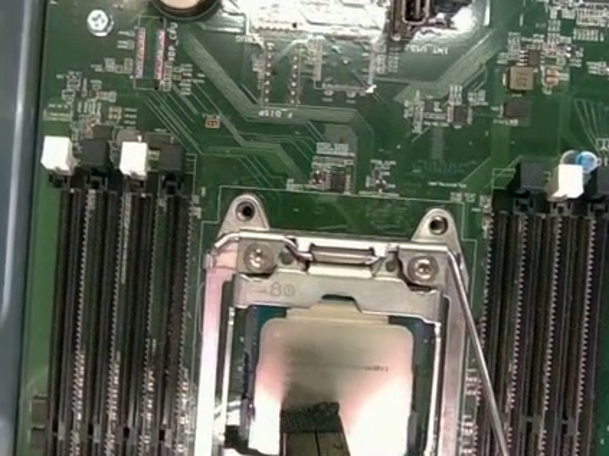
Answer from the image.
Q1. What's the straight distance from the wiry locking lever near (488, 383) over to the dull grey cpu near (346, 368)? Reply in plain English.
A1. From the wiry locking lever near (488, 383) to the dull grey cpu near (346, 368) it is 4.2 cm.

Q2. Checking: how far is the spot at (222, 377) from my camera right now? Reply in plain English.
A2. Seen from the camera, the spot at (222, 377) lies at a depth of 16.5 cm.

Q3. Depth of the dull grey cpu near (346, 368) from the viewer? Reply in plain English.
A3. The estimated depth of the dull grey cpu near (346, 368) from the camera is 16.1 cm.

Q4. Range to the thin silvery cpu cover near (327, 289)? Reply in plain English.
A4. The distance from the camera to the thin silvery cpu cover near (327, 289) comes out to 16.1 cm.

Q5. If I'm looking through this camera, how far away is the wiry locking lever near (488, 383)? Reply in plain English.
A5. The wiry locking lever near (488, 383) appears at a camera distance of 16.9 cm.

